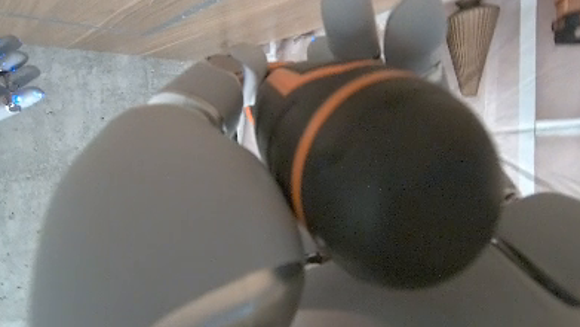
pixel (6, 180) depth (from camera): 71.2 cm
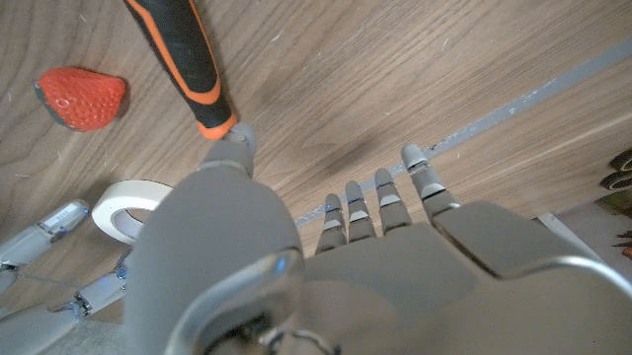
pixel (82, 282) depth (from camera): 42.9 cm
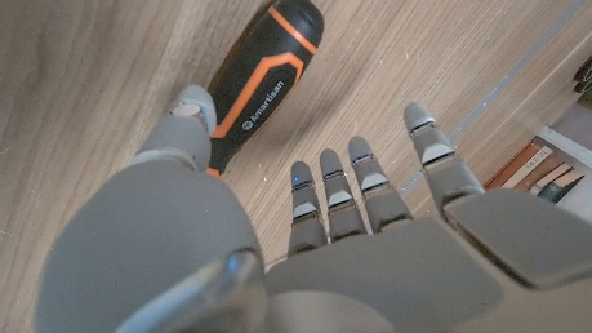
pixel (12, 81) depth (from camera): 12.8 cm
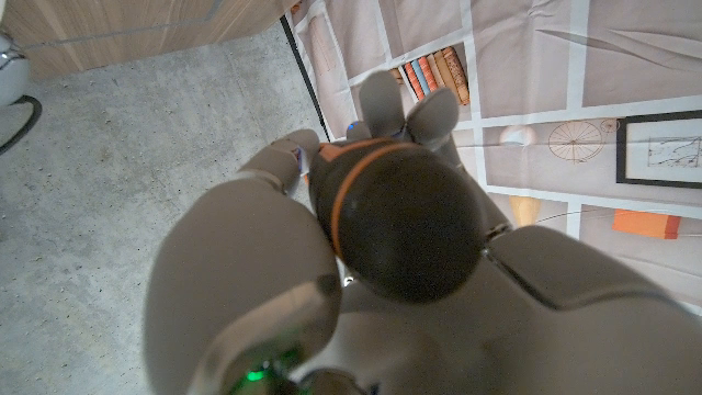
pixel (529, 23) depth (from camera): 37.5 cm
